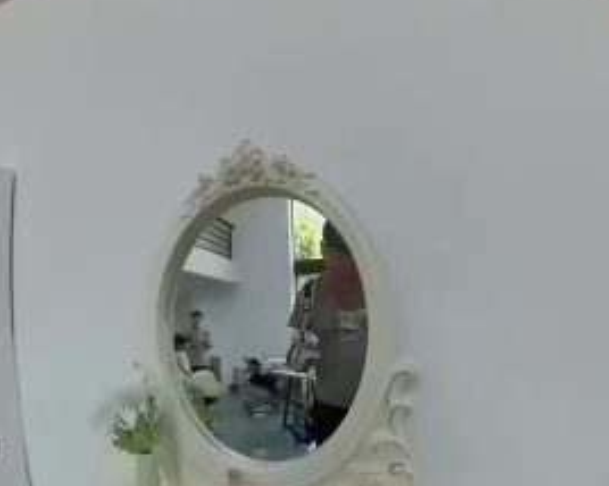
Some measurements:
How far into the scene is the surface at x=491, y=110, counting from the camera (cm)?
Looking through the camera, the surface at x=491, y=110 is about 70 cm away.
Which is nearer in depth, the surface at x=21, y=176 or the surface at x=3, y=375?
From the camera's viewpoint, the closer of the surface at x=21, y=176 and the surface at x=3, y=375 is the surface at x=3, y=375.
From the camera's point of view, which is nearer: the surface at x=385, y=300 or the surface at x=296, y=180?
In the comparison between the surface at x=385, y=300 and the surface at x=296, y=180, the closer to the camera is the surface at x=385, y=300.
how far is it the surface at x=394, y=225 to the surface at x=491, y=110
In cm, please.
The surface at x=394, y=225 and the surface at x=491, y=110 sit about 32 cm from each other.
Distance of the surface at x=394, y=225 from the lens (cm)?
The surface at x=394, y=225 is at a depth of 67 cm.
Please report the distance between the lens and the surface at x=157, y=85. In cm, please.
The picture puts the surface at x=157, y=85 at a depth of 93 cm.
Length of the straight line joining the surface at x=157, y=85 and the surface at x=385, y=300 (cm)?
Measured in 3D, the distance from the surface at x=157, y=85 to the surface at x=385, y=300 is 82 cm.
